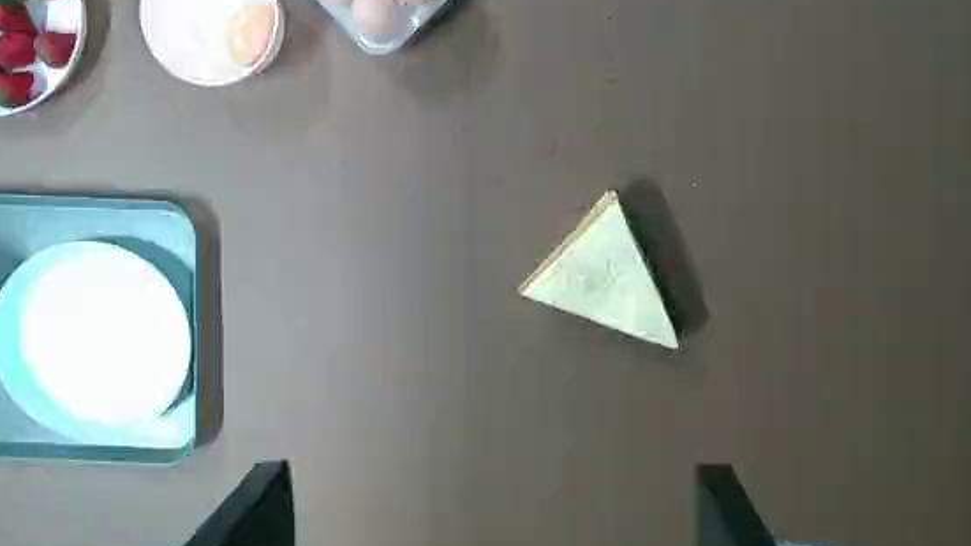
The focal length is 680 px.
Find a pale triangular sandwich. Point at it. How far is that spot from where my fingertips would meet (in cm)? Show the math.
Where the fingertips would meet: pixel (498, 472), depth ≈ 15.6 cm
Pale triangular sandwich: pixel (598, 279), depth ≈ 57.9 cm
Forward = object depth - fingertip depth = 57.9 - 15.6 = 42.3 cm
Right of the fingertips ≈ 6.1 cm
Down from the fingertips ≈ -1.6 cm
Straight-line distance = sqrt(forward^2 + right^2 + down^2) = sqrt(42.3^2 + 6.1^2 + (-1.6)^2) = 42.8 cm
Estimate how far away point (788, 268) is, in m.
0.624
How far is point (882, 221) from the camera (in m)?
0.617
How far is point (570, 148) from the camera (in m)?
0.618
